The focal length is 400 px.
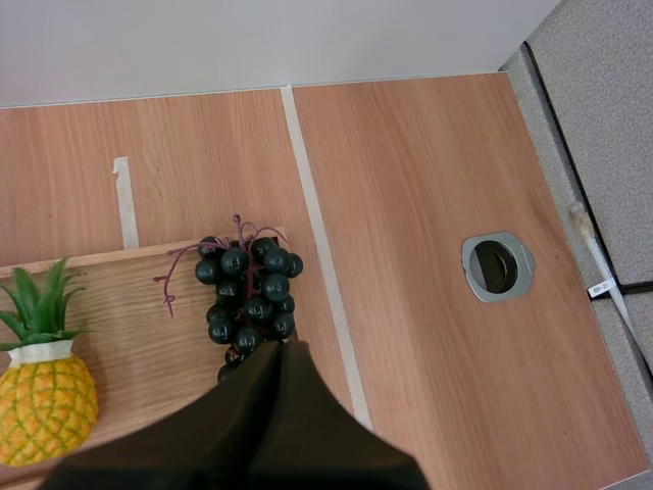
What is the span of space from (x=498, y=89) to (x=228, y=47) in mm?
308

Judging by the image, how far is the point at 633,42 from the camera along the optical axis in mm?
328

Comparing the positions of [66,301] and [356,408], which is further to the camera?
[356,408]

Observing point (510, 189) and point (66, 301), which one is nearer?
point (66, 301)

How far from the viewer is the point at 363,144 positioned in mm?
406

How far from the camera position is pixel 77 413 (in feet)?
0.841

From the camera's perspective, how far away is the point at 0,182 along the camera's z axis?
1.082 ft

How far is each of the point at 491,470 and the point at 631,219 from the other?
0.261 metres

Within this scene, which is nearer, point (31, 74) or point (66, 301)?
point (66, 301)

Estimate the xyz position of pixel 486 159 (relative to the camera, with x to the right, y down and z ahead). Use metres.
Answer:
(0.172, -0.098, 0.431)

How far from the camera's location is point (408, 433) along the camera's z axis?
0.346m

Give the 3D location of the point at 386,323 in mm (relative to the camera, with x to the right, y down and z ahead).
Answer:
(53, 69, 366)

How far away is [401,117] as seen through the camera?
0.422m

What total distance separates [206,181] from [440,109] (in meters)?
0.262

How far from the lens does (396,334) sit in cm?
36.6

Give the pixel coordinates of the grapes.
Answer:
(249, 296)

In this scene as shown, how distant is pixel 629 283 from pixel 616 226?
0.182 ft

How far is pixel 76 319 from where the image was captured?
0.310 meters
